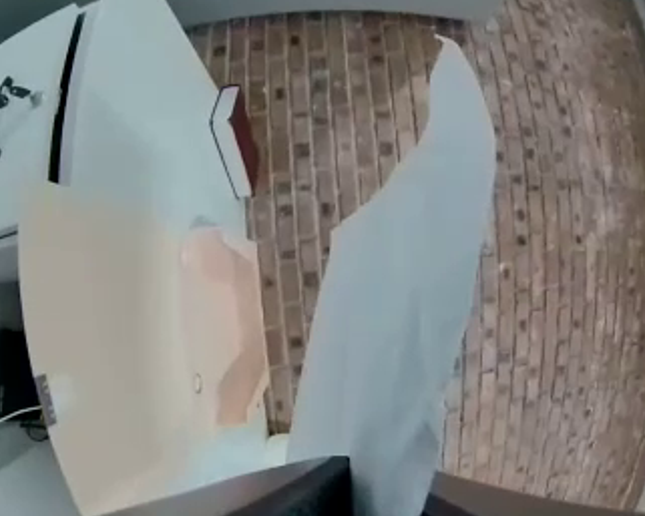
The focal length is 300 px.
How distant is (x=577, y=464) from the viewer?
0.906 meters

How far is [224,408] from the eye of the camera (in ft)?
1.675

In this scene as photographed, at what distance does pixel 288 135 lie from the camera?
3.074 ft

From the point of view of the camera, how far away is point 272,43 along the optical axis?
946 millimetres

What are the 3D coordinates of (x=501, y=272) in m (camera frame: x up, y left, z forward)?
(-0.032, -0.600, 0.929)

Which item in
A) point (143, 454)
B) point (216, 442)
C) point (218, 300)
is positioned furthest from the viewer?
point (218, 300)

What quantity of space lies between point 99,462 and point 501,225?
3.701 ft

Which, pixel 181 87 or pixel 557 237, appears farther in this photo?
pixel 557 237

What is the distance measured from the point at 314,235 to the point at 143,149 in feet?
1.940

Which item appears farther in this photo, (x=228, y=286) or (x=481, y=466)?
(x=481, y=466)

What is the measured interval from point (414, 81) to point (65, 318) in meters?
1.102

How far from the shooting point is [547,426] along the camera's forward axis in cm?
91.3

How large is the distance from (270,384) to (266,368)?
276mm

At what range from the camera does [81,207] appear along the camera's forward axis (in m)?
0.260

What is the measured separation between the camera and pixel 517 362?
920 mm

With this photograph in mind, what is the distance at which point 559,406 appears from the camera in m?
0.916

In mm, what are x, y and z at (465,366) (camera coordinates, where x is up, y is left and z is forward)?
(-359, -485, 918)

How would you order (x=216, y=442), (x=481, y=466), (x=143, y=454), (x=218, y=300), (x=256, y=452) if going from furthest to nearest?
(x=481, y=466), (x=256, y=452), (x=218, y=300), (x=216, y=442), (x=143, y=454)

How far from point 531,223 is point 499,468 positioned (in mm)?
964

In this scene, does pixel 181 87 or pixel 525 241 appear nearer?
pixel 181 87

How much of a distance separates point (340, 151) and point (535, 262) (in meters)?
0.763

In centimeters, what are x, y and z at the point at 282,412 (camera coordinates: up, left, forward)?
(-49.9, 13.8, 90.6)

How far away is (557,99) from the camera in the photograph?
957mm
